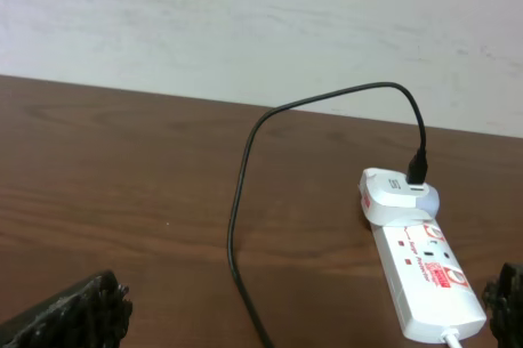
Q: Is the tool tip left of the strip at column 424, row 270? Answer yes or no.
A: Yes.
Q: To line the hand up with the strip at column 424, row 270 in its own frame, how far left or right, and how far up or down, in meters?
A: Right by 0.10 m; down by 0.13 m.
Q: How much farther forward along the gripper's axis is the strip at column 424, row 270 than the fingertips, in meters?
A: 0.17 m.
